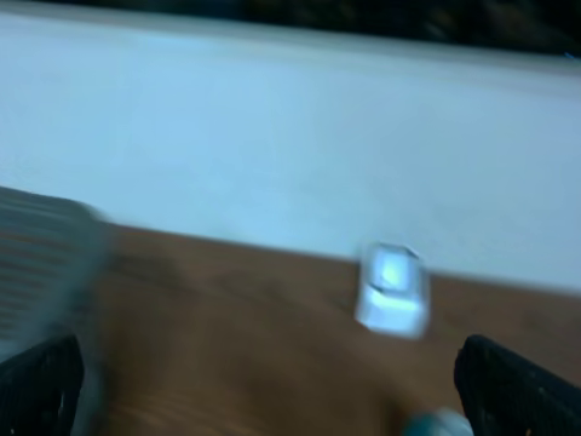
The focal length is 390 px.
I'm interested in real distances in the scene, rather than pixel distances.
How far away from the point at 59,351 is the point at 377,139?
0.559 meters

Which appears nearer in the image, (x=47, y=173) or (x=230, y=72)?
(x=230, y=72)

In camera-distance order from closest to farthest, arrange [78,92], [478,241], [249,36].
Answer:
[249,36], [78,92], [478,241]

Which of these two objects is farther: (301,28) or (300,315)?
(300,315)

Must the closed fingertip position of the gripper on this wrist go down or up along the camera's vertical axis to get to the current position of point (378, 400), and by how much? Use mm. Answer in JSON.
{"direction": "down", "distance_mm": 220}

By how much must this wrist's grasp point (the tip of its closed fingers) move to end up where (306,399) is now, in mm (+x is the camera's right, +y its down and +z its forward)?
(29, 215, 446)

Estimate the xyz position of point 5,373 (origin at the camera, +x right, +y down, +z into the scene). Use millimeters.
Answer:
(-54, 30, 71)

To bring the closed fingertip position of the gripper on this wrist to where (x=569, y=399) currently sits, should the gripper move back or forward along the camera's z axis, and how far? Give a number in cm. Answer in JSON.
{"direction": "back", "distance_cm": 2.8}

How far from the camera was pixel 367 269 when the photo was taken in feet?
2.250

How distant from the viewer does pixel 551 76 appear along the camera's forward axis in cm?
53.5

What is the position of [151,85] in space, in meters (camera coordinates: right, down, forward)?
(-0.213, -0.203, 0.589)

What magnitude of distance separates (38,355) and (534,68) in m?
0.636

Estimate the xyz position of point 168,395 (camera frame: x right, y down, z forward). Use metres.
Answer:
(-0.165, 0.241, 0.522)

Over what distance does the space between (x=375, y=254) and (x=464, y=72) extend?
309 millimetres

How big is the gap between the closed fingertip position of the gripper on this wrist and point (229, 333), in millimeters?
541

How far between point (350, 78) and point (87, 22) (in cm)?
39.2

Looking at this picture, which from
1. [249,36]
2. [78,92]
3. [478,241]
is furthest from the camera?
[478,241]

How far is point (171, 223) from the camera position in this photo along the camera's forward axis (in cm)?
74.6

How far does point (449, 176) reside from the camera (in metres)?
0.618

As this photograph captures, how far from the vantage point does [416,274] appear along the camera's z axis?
64.0cm

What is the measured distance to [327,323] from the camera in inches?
25.32

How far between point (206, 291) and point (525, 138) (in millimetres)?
541

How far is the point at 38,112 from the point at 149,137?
19.9 cm

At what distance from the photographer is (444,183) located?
0.625 meters

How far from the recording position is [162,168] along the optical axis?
0.675m

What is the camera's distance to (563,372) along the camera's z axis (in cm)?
62.0

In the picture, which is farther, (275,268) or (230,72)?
(275,268)
